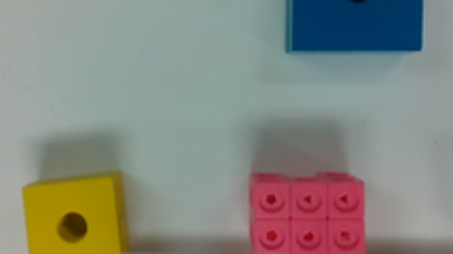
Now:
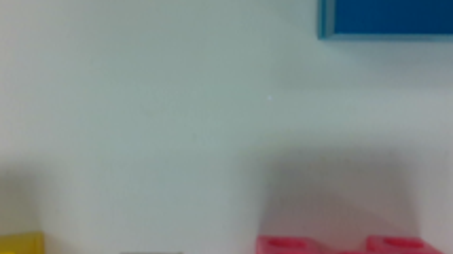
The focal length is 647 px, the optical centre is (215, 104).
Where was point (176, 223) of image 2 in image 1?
[201, 165]
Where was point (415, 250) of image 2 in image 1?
[342, 177]
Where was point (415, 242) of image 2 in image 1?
[344, 174]
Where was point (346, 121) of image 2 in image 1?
[303, 103]
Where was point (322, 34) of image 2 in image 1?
[287, 51]
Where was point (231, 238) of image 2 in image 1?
[234, 174]
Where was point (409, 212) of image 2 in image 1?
[342, 157]
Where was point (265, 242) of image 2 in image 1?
[254, 175]
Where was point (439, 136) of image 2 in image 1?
[359, 111]
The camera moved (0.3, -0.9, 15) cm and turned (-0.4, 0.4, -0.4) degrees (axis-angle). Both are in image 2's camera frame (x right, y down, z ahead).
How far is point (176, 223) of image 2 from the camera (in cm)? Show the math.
Same point in image 1: (201, 165)
Lens distortion: small
Without the rotation = (201, 165) rotated by (0.4, -0.4, 0.4) degrees = (196, 160)
Parallax in y = 160 − 223 = -63 px
Pixels from centre = 160 − 104 = 56 px
Depth = (focal length × move down − pixels from centre × move ahead) ÷ parallax = (647 × (-0.9) − 56 × 15) ÷ (-63) = (-582.3 − 840) ÷ (-63) = -1422.3 ÷ (-63) = 22.6 cm
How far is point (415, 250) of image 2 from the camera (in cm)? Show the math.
Same point in image 1: (342, 177)
Lens distortion: small
Without the rotation = (342, 177) rotated by (0.4, -0.4, 0.4) degrees = (337, 173)
Parallax in x = 337 − 415 = -78 px
Pixels from centre = 337 − 215 = 122 px
Depth = (focal length × move right − pixels from centre × move ahead) ÷ parallax = (647 × 0.3 − 122 × 15) ÷ (-78) = (194.1 − 1830) ÷ (-78) = -1635.9 ÷ (-78) = 21.0 cm
